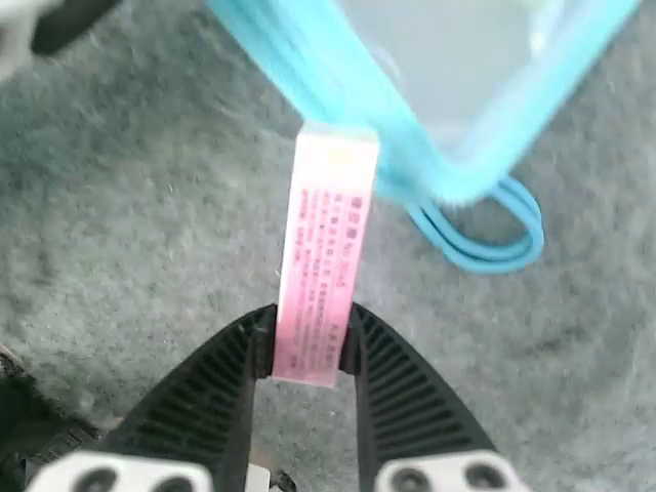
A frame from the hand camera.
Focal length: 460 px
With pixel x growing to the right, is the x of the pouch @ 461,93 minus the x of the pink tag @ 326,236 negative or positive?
positive

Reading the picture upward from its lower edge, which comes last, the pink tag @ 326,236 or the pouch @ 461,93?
the pouch

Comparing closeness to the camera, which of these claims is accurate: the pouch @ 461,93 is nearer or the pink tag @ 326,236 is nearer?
the pink tag is nearer

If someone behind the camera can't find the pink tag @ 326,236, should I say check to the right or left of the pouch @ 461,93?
left

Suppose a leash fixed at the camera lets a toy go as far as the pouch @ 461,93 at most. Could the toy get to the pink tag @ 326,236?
yes

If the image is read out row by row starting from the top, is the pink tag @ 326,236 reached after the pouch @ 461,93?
yes

